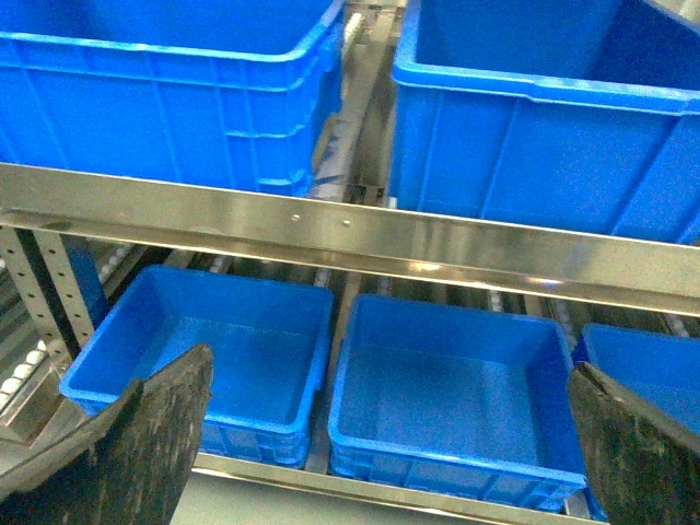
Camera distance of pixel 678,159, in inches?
15.1 in.
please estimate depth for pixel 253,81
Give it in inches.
15.4 in.
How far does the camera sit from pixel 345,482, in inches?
30.0 in.
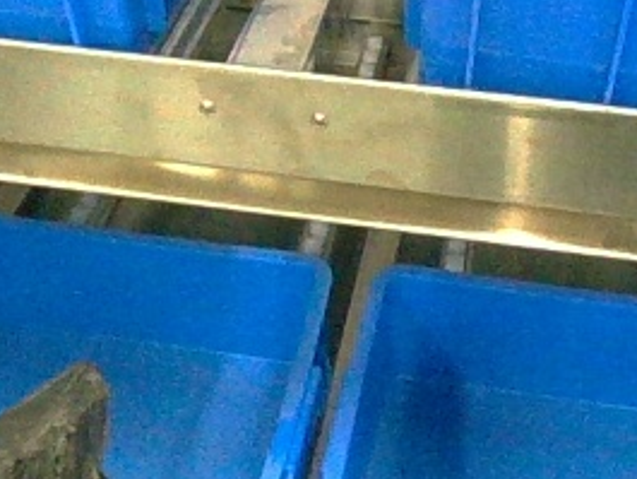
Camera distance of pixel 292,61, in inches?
18.4 in.
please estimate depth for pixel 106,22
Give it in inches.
18.7 in.
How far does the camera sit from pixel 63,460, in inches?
3.6 in.
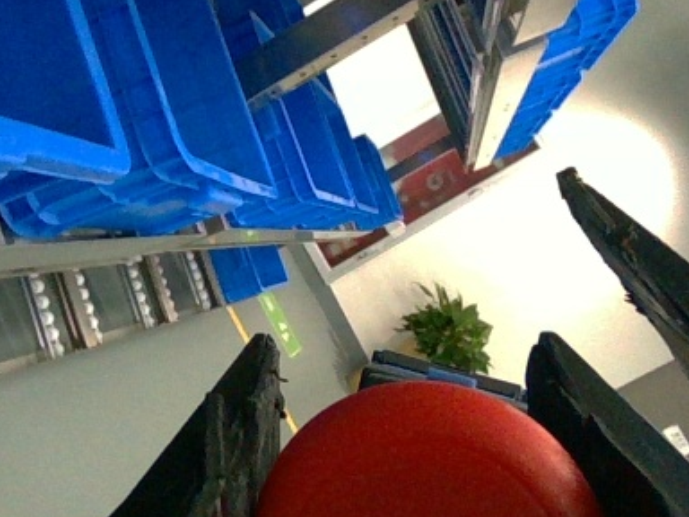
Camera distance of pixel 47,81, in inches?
16.7 in.
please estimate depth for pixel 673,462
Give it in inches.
2.9 in.
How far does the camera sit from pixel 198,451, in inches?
2.9 in.
